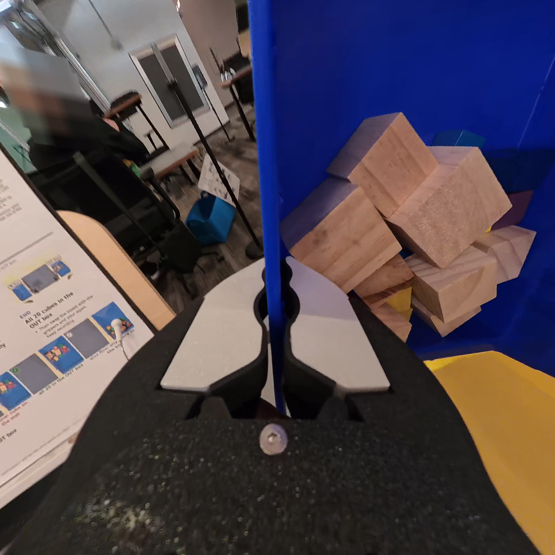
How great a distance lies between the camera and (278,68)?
0.431ft

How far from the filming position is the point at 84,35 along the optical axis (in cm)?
426.5

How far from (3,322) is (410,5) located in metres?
0.43

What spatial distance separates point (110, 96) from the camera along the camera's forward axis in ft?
15.57

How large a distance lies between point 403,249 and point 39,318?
36.9 centimetres

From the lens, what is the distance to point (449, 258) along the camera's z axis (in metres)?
0.15

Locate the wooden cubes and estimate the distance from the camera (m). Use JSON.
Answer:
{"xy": [370, 234], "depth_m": 0.133}

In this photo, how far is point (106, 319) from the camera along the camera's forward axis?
0.27m

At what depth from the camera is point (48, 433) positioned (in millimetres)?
263

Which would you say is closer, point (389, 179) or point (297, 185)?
point (389, 179)

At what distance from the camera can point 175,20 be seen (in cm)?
463.3

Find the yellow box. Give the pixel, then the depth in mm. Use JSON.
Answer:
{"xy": [495, 420], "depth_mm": 237}

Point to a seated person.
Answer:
(78, 144)

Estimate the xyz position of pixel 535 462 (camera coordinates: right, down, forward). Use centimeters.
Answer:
(23.3, 16.7, 21.0)

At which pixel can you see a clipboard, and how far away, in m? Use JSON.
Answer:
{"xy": [45, 315], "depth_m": 0.256}

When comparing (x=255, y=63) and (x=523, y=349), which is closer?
(x=255, y=63)

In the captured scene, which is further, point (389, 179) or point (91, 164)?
point (91, 164)

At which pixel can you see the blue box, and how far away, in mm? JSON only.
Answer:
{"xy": [390, 75], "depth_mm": 140}

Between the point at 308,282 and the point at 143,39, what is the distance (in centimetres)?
698.1

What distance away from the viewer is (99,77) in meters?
4.57

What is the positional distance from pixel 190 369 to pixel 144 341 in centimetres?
25.4

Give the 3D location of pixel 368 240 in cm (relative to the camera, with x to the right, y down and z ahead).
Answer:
(5.3, -2.2, 13.5)
